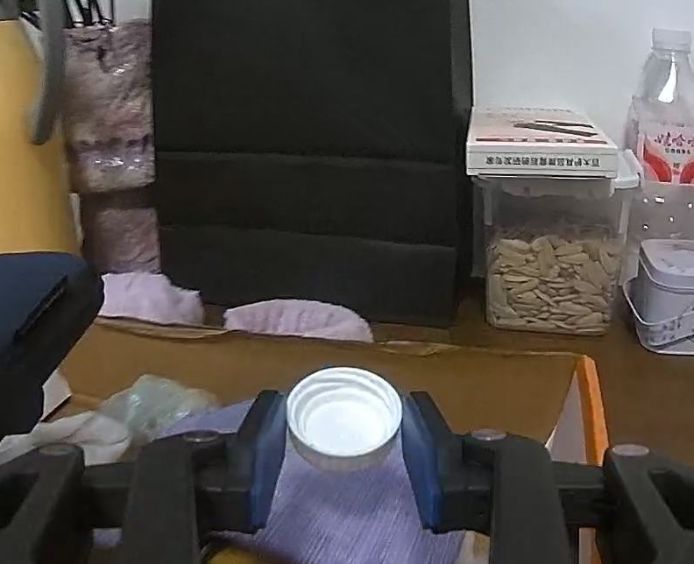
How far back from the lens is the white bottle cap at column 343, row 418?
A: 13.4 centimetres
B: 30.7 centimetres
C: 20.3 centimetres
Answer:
A
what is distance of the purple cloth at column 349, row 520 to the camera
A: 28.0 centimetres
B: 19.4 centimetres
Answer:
B
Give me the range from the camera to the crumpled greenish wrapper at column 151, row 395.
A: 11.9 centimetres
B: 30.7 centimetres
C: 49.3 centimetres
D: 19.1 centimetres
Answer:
B
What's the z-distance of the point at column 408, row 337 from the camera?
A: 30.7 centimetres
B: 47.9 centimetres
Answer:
B
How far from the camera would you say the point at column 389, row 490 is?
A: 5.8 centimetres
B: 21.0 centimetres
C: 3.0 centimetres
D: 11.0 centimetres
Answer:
B
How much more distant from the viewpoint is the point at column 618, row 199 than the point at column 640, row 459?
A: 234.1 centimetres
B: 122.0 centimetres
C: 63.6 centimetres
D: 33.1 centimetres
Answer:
D
